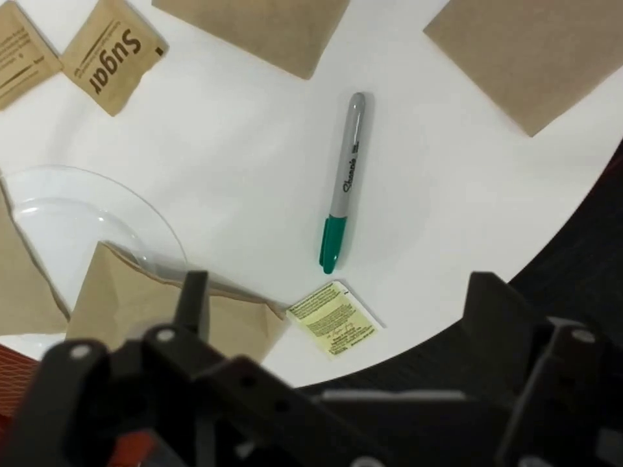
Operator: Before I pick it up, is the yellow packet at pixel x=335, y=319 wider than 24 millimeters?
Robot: Yes
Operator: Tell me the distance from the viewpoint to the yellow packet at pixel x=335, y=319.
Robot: 39.4 centimeters, roughly.
